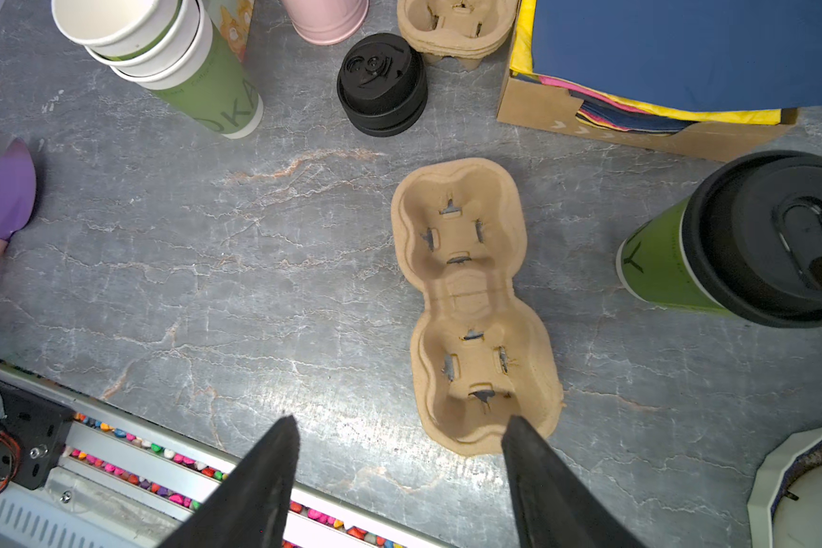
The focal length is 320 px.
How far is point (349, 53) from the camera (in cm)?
31.4
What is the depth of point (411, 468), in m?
0.275
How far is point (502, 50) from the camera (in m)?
0.331
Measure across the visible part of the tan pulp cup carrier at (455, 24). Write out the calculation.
Real size ~ 10.1 cm
Endpoints: (398, 24), (513, 24)
Apparent size = 513 - 398 = 115 px
